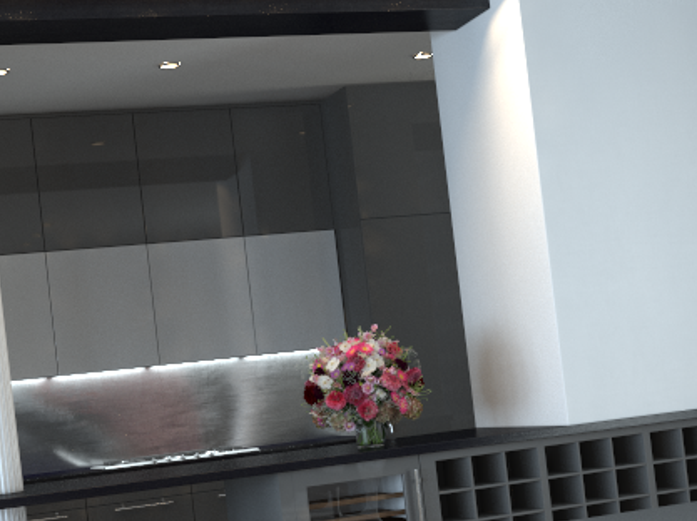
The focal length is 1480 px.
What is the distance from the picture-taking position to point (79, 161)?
342 inches

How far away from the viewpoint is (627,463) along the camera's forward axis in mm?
6797

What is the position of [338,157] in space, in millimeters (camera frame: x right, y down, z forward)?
(-62, -620, 9041)

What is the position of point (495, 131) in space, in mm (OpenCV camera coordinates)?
(690, -605, 7030)

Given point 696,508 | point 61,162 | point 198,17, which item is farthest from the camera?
point 61,162

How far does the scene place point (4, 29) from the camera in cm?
634

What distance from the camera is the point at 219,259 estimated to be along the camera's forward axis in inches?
350

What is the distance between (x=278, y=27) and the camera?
6875 millimetres

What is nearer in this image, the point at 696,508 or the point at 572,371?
the point at 696,508

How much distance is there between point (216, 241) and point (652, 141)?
9.87 ft

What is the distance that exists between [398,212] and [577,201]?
7.48ft

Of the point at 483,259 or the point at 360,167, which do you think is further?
the point at 360,167

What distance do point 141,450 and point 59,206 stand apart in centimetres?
157

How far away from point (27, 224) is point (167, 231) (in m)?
0.82

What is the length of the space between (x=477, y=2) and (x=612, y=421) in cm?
203

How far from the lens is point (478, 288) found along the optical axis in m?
7.33

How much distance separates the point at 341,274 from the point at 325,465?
310 centimetres

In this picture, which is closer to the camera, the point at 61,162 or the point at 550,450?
the point at 550,450

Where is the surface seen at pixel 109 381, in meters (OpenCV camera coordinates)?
(-1.45, 0.74, 8.95)

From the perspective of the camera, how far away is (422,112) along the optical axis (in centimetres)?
899

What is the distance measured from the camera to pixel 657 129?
689 cm

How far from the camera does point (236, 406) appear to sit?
30.2ft

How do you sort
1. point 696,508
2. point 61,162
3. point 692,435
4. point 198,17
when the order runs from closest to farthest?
point 696,508 < point 198,17 < point 692,435 < point 61,162
